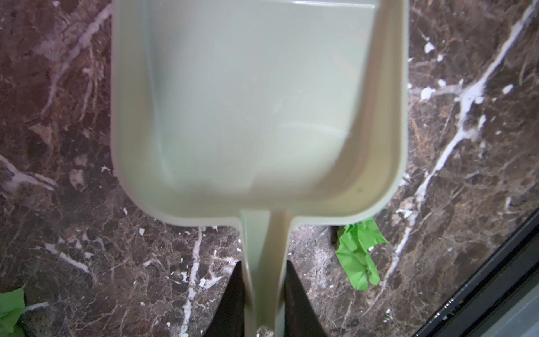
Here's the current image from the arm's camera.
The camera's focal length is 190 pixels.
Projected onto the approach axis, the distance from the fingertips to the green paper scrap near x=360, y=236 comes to 4.4 cm.
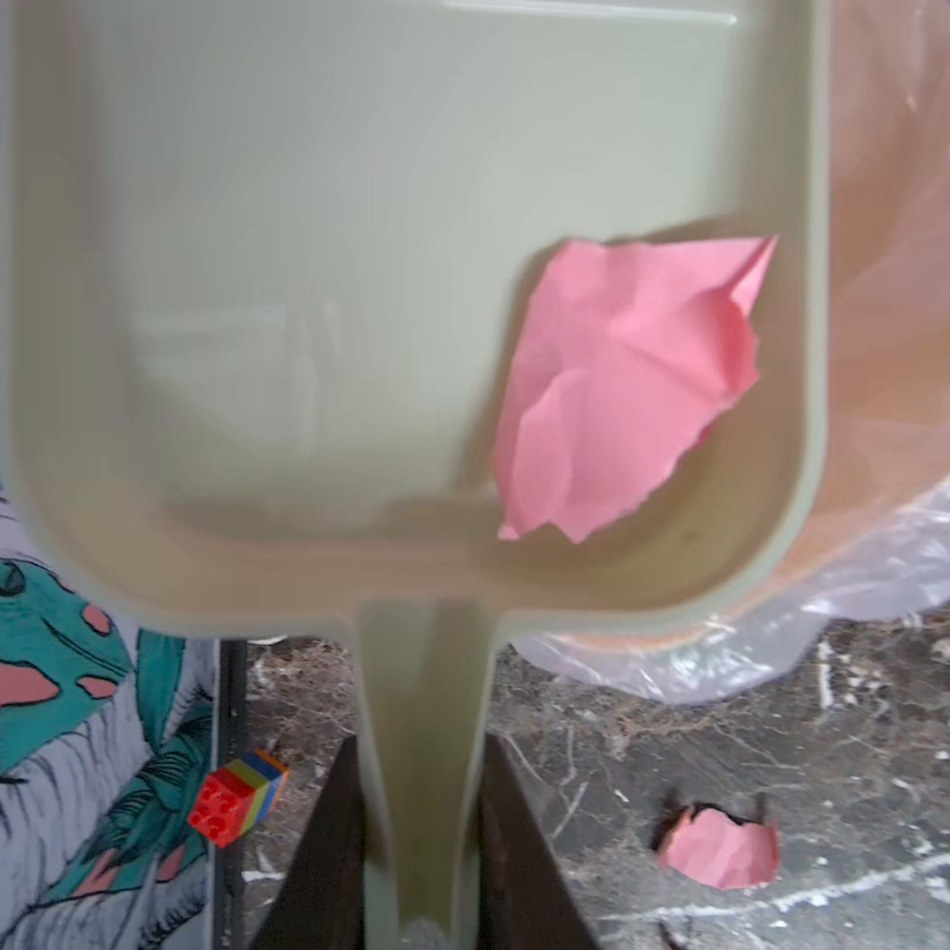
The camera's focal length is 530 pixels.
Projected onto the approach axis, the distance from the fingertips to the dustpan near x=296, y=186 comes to 4.5 cm.
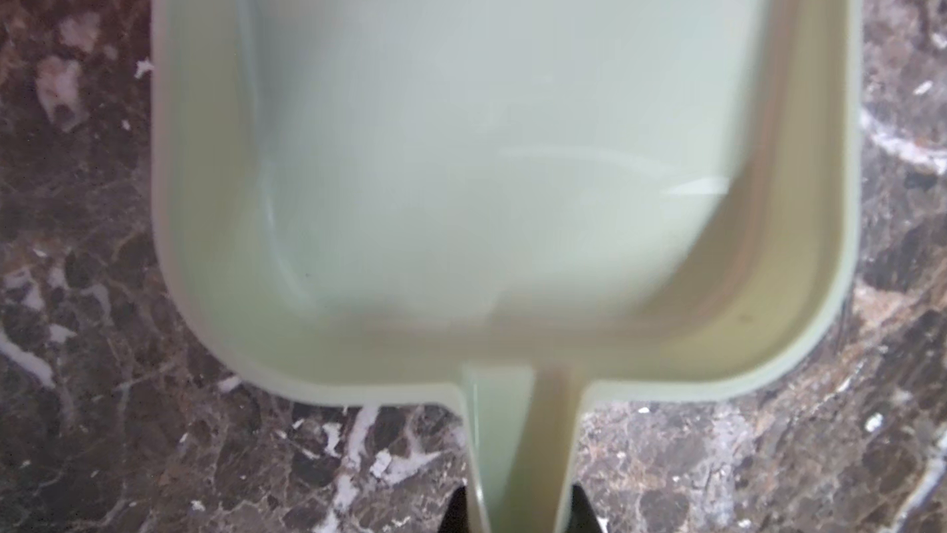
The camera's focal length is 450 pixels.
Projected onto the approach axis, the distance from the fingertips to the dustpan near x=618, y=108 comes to 3.4 cm.
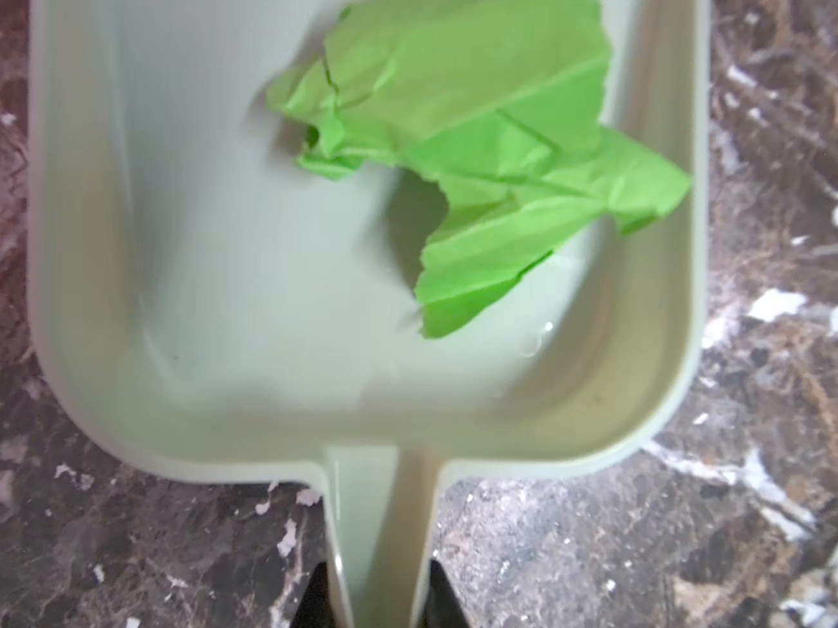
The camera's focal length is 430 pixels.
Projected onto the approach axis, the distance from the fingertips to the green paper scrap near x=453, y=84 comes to 2.8 cm.
